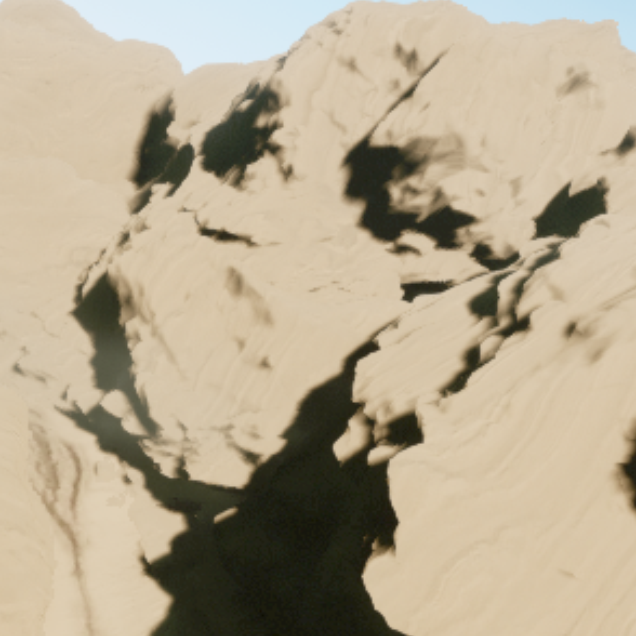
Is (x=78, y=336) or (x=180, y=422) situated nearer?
(x=180, y=422)

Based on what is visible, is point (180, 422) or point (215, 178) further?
point (215, 178)

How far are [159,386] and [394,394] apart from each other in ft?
59.1

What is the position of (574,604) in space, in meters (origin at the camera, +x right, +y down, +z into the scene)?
(11.03, 11.90, 30.81)

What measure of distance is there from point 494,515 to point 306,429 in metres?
17.9

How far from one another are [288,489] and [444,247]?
2369 cm

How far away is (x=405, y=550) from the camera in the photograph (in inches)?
1171

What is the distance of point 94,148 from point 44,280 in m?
19.1

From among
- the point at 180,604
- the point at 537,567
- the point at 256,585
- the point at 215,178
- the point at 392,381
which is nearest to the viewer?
the point at 537,567

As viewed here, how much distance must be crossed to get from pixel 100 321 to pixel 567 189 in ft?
131

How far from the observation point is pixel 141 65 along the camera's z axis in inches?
3064

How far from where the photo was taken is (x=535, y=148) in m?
51.3

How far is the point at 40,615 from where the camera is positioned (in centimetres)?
3560

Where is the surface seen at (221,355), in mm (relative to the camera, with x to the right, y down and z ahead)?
(-6325, 2184, 49101)

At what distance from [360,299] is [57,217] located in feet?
95.9

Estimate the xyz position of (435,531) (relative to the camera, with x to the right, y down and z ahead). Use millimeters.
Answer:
(5076, 8621, 30368)

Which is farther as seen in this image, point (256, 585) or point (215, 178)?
point (215, 178)

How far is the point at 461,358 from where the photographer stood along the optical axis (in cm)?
4019

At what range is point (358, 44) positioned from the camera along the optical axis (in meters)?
45.9

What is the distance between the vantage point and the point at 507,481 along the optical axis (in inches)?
1279

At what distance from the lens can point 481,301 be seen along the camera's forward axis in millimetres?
44585

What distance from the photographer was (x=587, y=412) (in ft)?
107

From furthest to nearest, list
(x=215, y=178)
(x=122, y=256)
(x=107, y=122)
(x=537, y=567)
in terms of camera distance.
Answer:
(x=107, y=122), (x=215, y=178), (x=122, y=256), (x=537, y=567)
